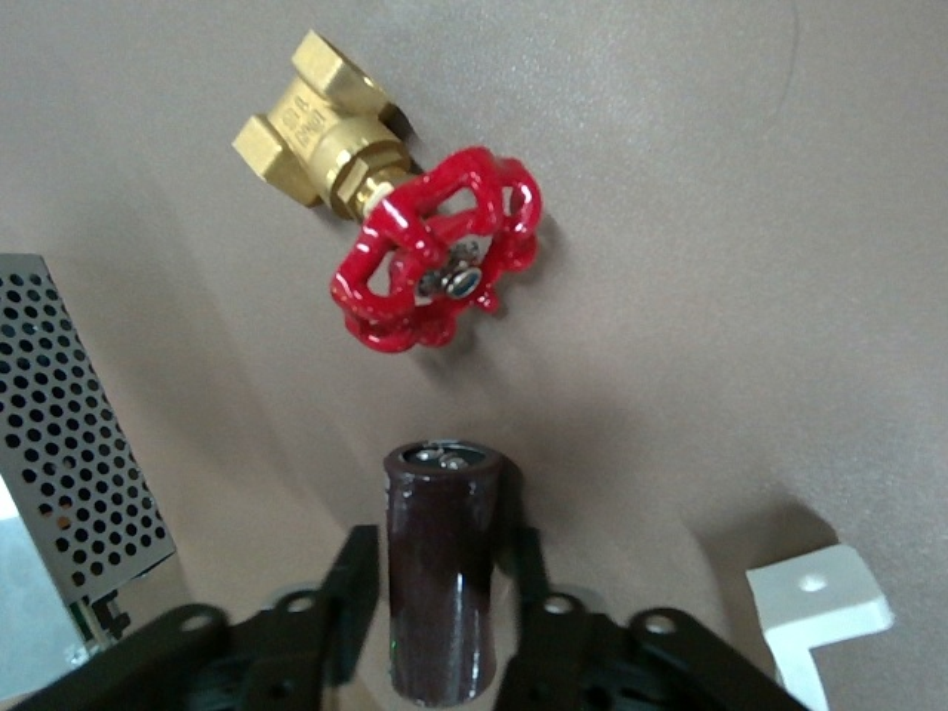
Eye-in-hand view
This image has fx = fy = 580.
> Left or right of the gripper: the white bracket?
right
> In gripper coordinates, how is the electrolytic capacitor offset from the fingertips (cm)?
right by 0 centimetres / up by 1 centimetre / back by 3 centimetres
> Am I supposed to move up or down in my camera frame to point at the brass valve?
up
